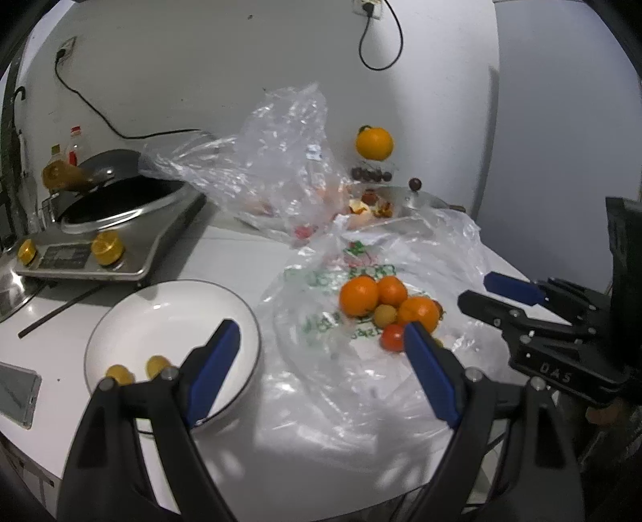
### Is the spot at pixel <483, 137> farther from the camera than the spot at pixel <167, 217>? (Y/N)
Y

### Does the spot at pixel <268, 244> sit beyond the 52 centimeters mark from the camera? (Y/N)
N

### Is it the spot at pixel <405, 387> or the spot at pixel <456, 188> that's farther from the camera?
the spot at pixel <456, 188>

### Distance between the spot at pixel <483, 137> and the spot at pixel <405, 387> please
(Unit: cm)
99.5 centimeters

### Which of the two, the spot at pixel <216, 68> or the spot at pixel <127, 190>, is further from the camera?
the spot at pixel <216, 68>

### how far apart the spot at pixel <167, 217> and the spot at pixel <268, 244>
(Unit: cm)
17.2 centimeters

